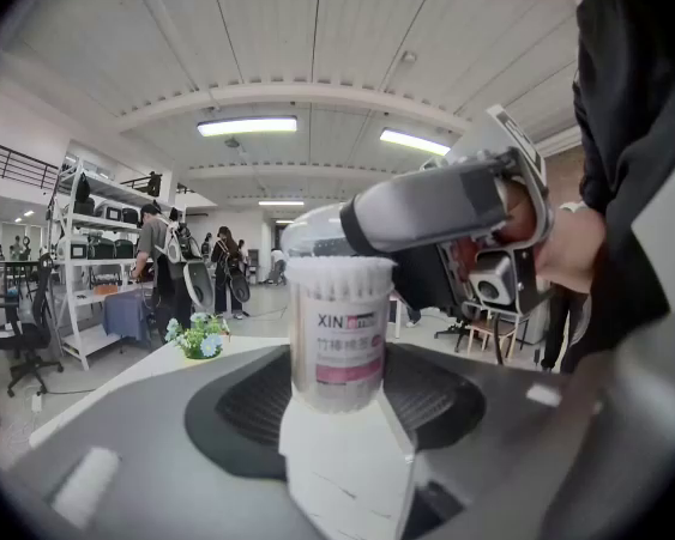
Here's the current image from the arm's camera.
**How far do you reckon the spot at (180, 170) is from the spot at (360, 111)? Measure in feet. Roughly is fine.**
12 feet

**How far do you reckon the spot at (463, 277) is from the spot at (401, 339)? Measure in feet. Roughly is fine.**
8 feet

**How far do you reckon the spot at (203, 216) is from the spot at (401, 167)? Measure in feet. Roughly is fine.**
17 feet

